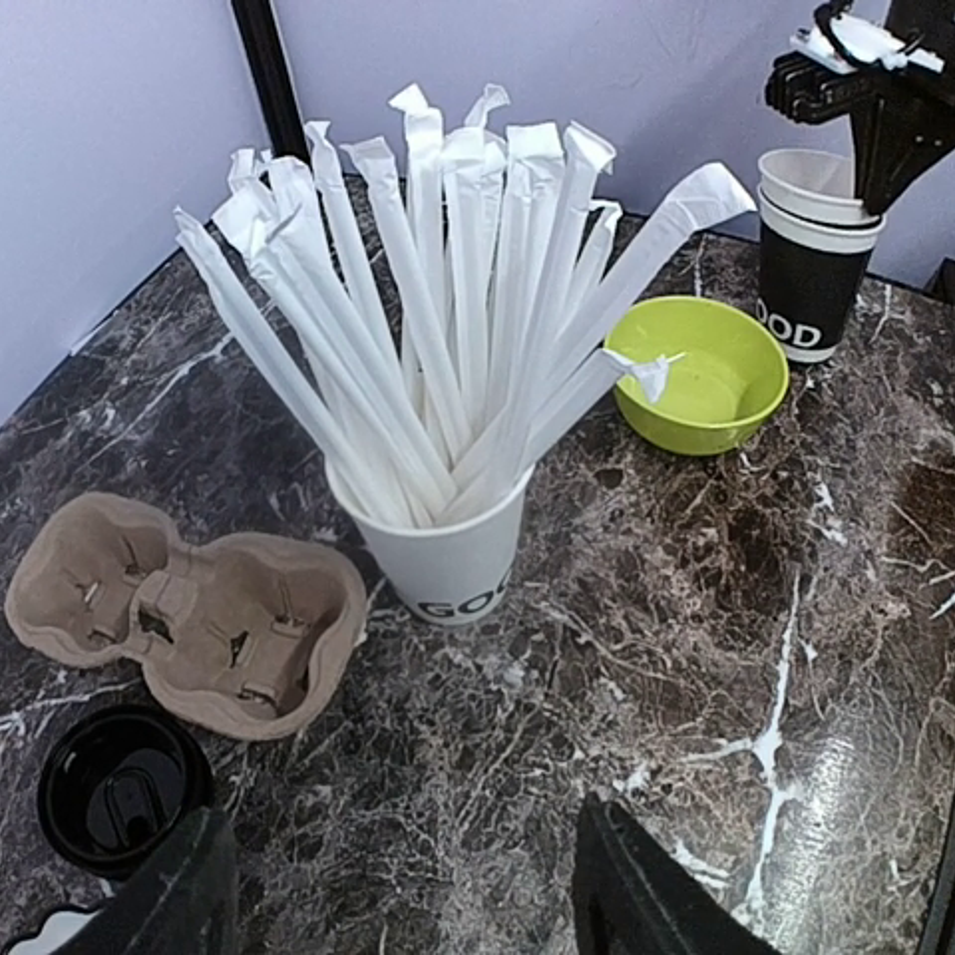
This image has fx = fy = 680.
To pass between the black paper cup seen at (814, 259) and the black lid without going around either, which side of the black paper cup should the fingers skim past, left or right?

left

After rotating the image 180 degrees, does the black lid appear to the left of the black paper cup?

no

